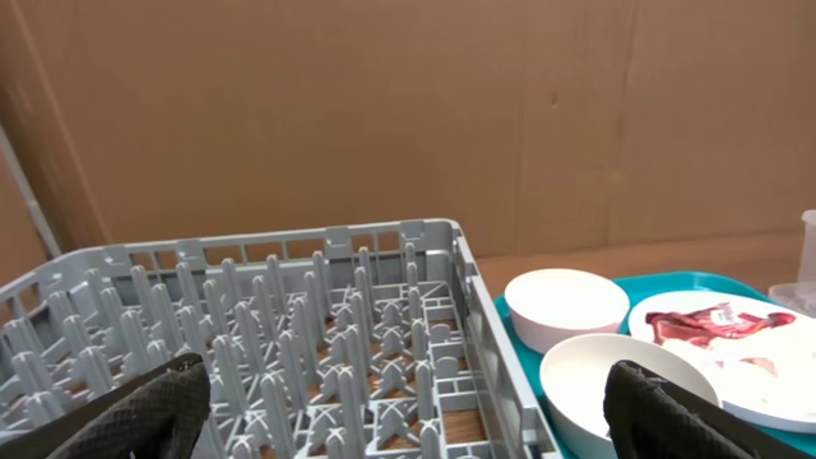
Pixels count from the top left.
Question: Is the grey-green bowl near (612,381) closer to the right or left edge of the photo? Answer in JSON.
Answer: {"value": "right"}

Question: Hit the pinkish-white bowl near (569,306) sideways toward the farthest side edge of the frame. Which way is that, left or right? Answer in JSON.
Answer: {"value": "left"}

